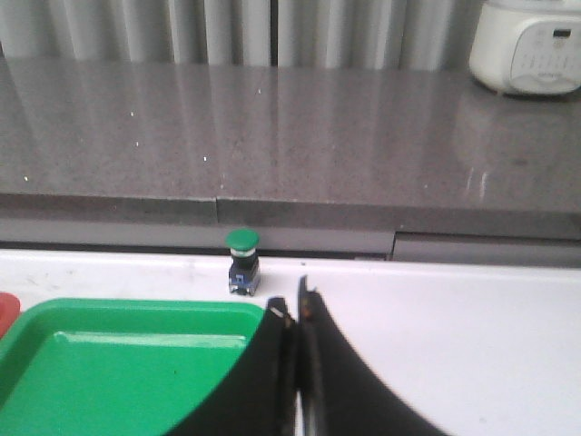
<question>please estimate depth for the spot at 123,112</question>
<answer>Roughly 31 inches</answer>
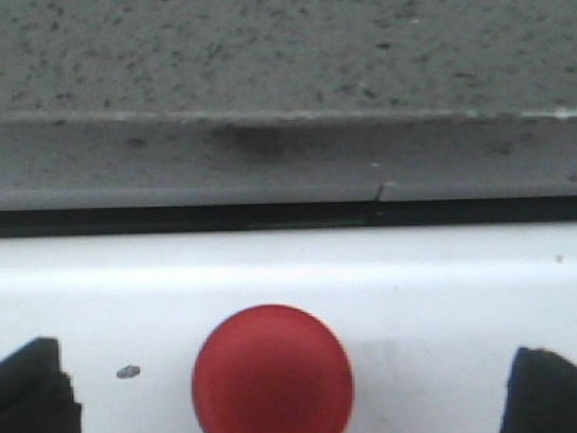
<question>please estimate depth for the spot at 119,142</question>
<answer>Roughly 7 inches</answer>
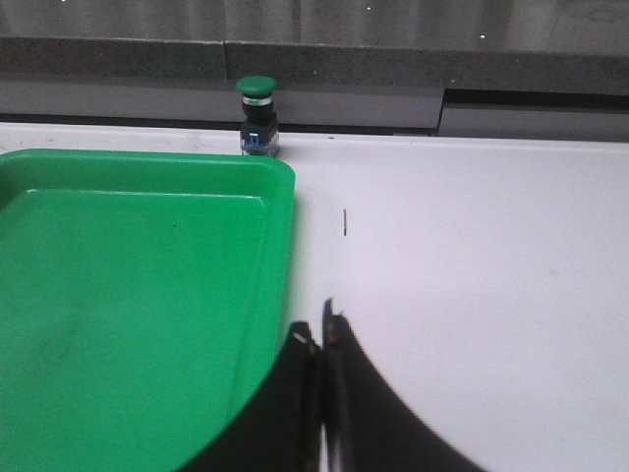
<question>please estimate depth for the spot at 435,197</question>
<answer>Roughly 17 inches</answer>
